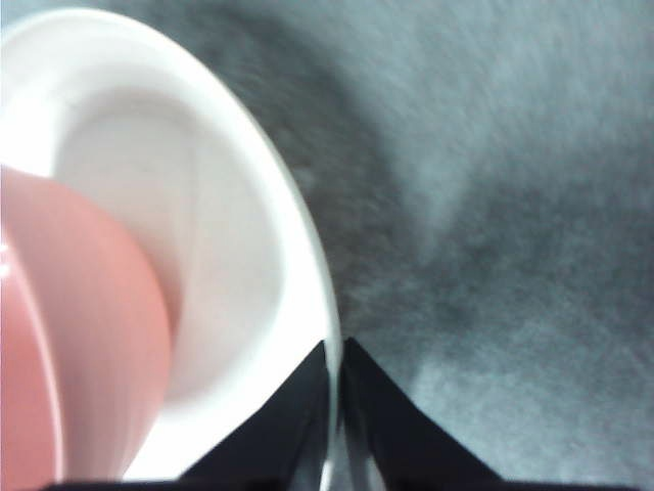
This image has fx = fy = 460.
[INFO] the plate at [234, 205] / the bowl at [82, 339] distance: 53 millimeters
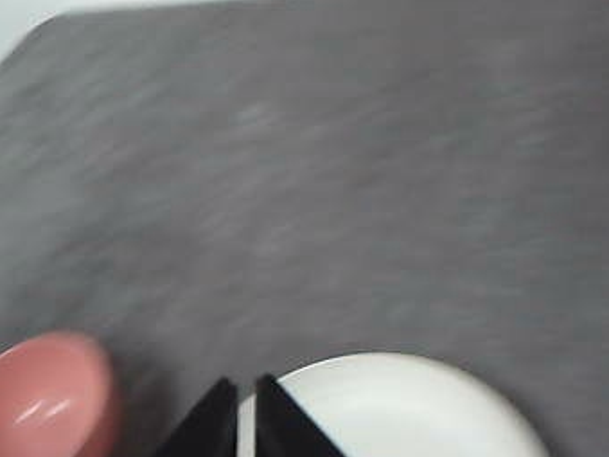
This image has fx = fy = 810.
[INFO] pixel [83, 389] / pixel [13, 101] distance: 485 millimeters
